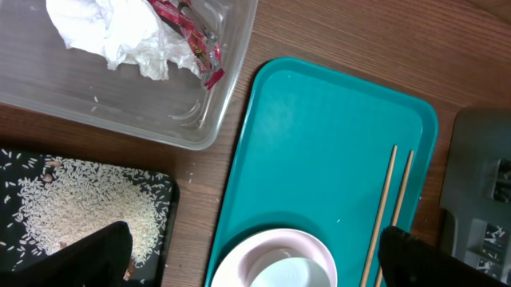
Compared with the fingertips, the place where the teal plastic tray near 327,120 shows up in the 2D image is higher.
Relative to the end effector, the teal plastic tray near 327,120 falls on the right.
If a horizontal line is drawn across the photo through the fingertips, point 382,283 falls below it.
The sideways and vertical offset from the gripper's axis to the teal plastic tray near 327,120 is 10cm right and 6cm down.
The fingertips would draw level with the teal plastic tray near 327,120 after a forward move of 28cm.
